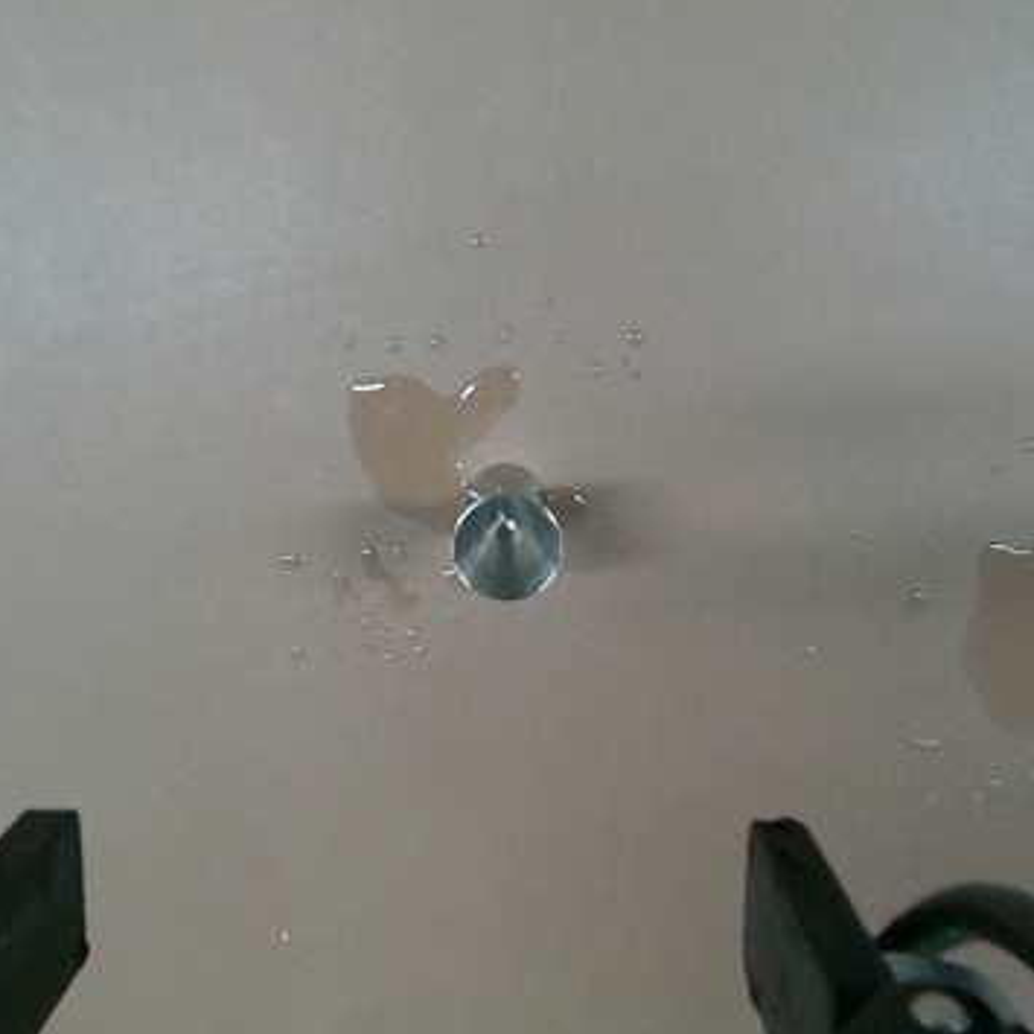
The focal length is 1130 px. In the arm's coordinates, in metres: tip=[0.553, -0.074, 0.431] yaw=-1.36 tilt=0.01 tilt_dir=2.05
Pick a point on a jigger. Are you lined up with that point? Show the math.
Jigger: pixel (505, 546)
Where the gripper would land: (475, 521)
Offset right in the picture ≈ 0.013 m
Offset up in the picture ≈ -0.010 m
Picture right, in the arm's axes = (cos(yaw), sin(yaw)) = (cos(-1.36), sin(-1.36)) = (0.209, -0.978)
Picture up, in the arm's axes = (-sin(yaw), cos(yaw)) = (0.978, 0.209)
Move = offset right × picture right + offset up × picture up = 0.013 × (0.209, -0.978) + (-0.010) × (0.978, 0.209) = (-0.007, -0.015) m
New position = tip + move = (0.553, -0.074) + (-0.007, -0.015) = (0.546, -0.089) m
Length of the move = √((-0.007)² + (-0.015)²) = 0.017 m
Lined up (within 0.02 m)? 0.017 < 0.02, so yes
